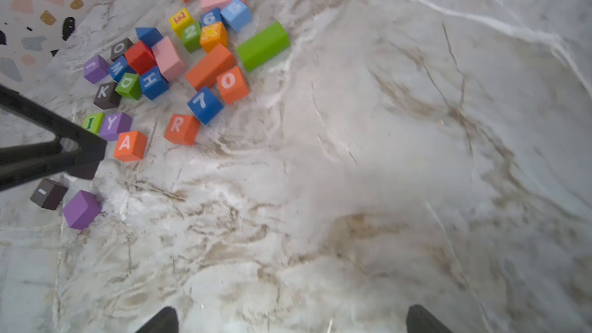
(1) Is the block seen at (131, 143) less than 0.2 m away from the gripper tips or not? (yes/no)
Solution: No
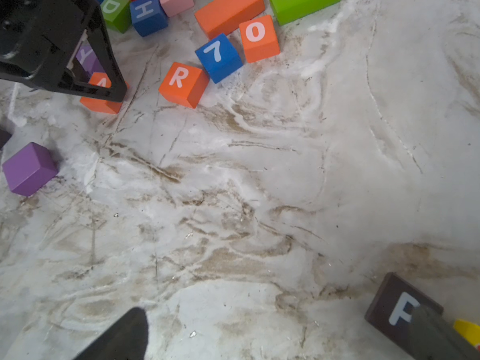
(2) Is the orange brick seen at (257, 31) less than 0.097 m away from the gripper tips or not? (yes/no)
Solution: No
